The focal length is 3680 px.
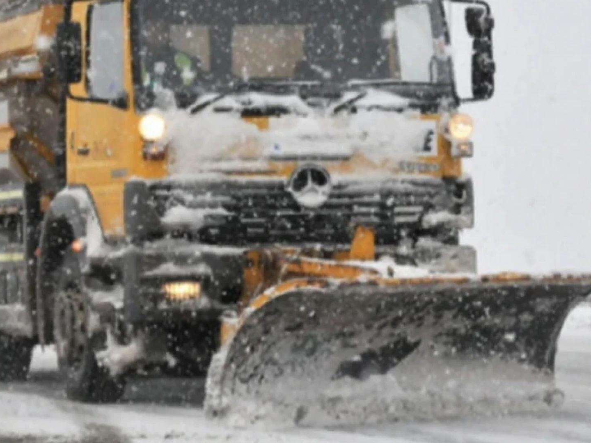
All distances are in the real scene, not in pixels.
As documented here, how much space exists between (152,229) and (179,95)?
0.82 metres

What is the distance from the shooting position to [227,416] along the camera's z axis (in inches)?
723

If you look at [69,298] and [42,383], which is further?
[42,383]

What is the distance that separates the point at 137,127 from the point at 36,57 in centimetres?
348

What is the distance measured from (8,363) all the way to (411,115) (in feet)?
25.2

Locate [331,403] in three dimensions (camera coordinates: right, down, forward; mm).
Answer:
(184, 932, 18861)

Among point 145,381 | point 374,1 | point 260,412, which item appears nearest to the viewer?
point 260,412

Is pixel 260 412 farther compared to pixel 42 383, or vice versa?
pixel 42 383

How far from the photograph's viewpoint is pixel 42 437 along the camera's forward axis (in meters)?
18.1

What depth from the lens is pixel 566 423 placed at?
19.2 meters

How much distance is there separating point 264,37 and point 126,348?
1976mm

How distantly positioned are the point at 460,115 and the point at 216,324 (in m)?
1.90

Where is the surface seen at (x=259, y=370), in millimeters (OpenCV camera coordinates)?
(-183, 751, 18593)

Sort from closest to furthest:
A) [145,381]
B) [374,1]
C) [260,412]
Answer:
[260,412] < [374,1] < [145,381]

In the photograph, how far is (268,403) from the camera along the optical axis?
60.6 feet

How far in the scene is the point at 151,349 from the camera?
2114 centimetres

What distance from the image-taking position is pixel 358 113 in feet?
69.3

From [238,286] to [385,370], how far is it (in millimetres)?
1286

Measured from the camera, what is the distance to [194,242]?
20544mm

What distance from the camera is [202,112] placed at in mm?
20622

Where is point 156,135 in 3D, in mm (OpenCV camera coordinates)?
(-770, -475, 20464)

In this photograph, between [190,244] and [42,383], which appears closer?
[190,244]

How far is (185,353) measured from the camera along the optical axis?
843 inches
